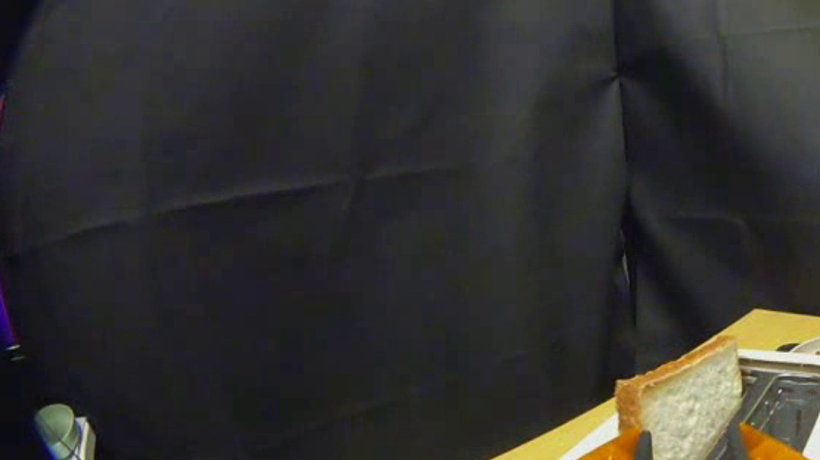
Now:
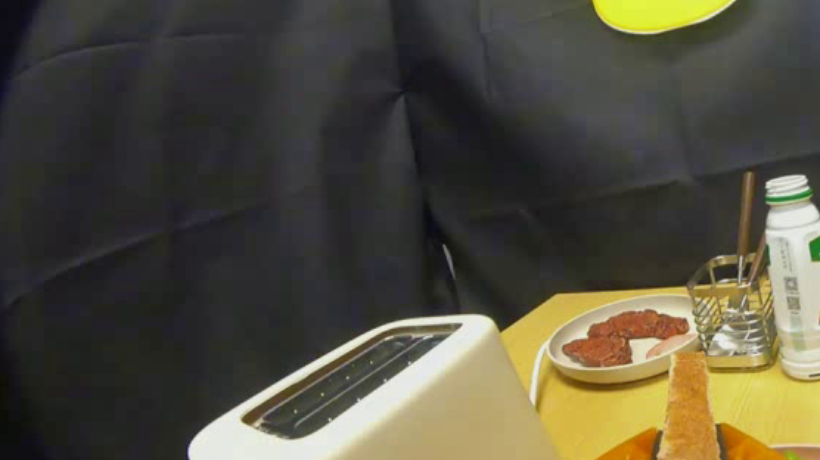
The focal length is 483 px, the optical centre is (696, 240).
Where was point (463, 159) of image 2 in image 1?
[683, 160]
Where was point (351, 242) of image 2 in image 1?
[547, 224]
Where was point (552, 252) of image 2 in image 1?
[760, 268]
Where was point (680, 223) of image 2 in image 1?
out of view
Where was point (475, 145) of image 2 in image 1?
[699, 148]
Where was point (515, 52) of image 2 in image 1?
[758, 61]
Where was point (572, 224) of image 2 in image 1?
[792, 245]
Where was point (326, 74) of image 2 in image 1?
[542, 47]
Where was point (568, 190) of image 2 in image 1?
[795, 211]
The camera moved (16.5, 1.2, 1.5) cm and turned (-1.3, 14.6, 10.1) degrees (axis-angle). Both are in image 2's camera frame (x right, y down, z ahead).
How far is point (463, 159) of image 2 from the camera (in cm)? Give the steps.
In image 1: (683, 160)
Lens distortion: too large to triangulate
Estimated depth ≈ 84.1 cm
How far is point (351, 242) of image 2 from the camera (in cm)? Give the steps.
In image 1: (547, 224)
Lens distortion: too large to triangulate
Estimated depth ≈ 73.3 cm
